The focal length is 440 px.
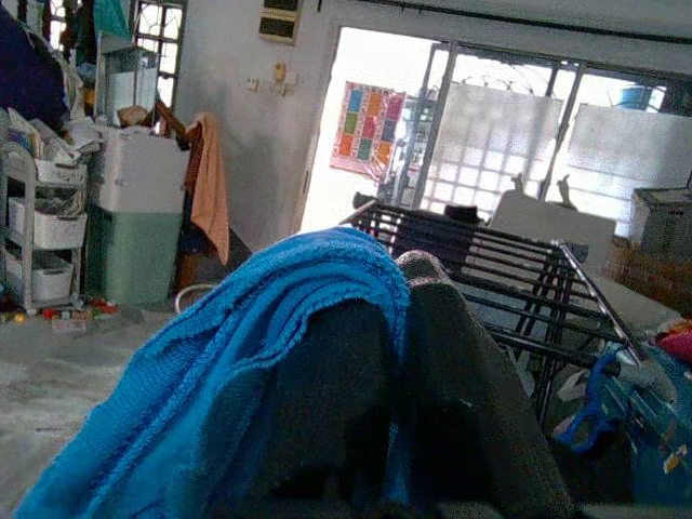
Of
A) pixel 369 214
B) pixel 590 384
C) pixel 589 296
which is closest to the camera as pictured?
pixel 590 384

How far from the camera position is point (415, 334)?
0.071 metres

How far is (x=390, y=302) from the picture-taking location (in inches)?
2.97

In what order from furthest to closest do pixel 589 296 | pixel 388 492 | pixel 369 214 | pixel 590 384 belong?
pixel 369 214 → pixel 589 296 → pixel 590 384 → pixel 388 492

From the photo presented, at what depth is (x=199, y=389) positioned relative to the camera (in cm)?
8.1

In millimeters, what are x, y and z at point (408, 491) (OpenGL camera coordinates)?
(10, -38, -71)

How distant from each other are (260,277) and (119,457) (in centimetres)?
4.4

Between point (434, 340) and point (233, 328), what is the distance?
0.037m

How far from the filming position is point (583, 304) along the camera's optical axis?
2.862 ft

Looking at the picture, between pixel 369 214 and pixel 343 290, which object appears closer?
pixel 343 290

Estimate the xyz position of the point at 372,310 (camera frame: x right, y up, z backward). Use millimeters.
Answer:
(4, -9, -72)

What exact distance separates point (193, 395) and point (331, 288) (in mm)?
34

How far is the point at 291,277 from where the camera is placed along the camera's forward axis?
0.078 metres

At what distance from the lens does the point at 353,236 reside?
0.083 meters

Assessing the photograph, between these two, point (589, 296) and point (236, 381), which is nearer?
point (236, 381)

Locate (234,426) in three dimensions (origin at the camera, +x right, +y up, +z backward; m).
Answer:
(-0.020, -0.030, -0.076)

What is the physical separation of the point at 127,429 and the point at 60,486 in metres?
0.015

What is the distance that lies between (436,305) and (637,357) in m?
0.649

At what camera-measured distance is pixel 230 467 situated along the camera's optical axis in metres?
0.077

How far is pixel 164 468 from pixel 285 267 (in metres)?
0.044

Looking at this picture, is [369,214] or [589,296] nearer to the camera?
[589,296]

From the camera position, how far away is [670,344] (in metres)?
1.110

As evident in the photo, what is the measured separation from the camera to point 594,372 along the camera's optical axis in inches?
22.60
